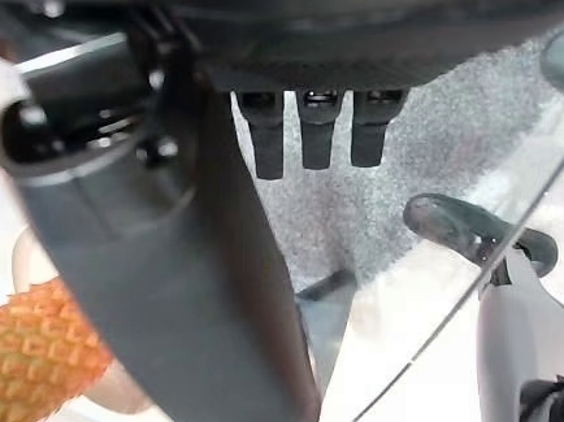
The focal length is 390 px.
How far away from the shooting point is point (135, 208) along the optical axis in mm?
51

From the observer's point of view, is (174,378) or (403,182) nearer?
(174,378)

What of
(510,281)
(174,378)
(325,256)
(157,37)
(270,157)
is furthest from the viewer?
(325,256)

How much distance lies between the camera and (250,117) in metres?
0.12

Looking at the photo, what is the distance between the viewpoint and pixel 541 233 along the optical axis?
0.52 m

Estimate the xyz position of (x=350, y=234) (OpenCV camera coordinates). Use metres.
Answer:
(0.110, 0.037, 0.634)

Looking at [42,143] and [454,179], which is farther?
[454,179]

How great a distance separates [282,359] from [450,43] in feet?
0.22

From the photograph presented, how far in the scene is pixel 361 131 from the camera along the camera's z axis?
0.467 ft

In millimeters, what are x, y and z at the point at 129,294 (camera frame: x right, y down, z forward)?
(-24, 13, 61)

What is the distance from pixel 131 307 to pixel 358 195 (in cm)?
56.7

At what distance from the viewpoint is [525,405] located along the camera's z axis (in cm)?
26.2

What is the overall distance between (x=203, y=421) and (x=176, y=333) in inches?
1.26

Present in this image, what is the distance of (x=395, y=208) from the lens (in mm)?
599

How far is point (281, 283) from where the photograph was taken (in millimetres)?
84

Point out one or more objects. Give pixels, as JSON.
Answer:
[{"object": "pineapple", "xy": [17, 362]}]

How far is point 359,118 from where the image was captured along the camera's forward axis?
0.13 metres

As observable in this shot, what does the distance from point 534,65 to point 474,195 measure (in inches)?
7.22
